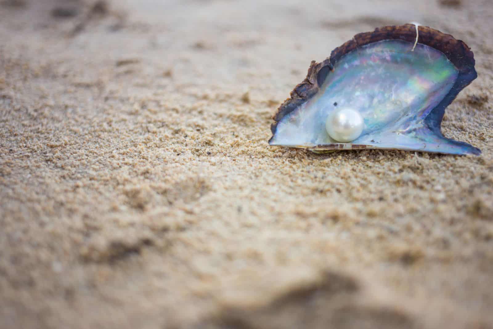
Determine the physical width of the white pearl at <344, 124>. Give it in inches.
0.5
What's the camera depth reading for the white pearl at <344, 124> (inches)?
4.4
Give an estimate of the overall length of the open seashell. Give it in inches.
2.8
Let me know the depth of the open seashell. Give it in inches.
4.9
